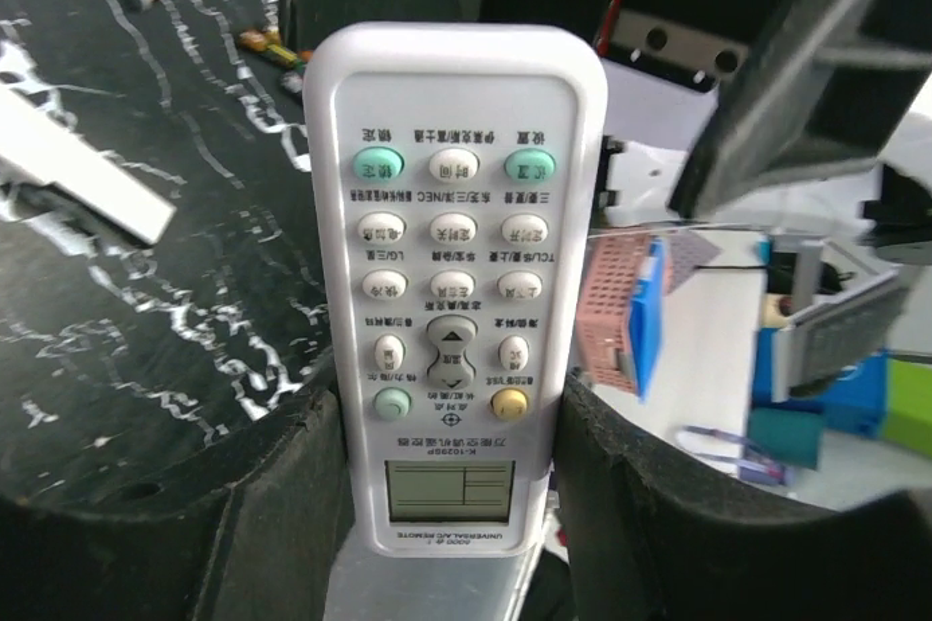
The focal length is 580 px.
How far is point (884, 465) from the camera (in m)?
2.46
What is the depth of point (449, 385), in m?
0.12
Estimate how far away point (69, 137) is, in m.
0.24
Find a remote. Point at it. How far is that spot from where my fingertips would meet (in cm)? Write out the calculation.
Where the fingertips would meet: at (448, 373), depth ~ 14.9 cm
Remote: at (458, 109), depth ~ 9.1 cm
Forward = object depth - fingertip depth = 9.1 - 14.9 = -5.8 cm
Right of the fingertips ~ 0.2 cm
Down from the fingertips ~ -4.8 cm
Distance = sqrt(forward**2 + right**2 + down**2) = sqrt((-5.8)**2 + 0.2**2 + (-4.8)**2) = 7.5 cm
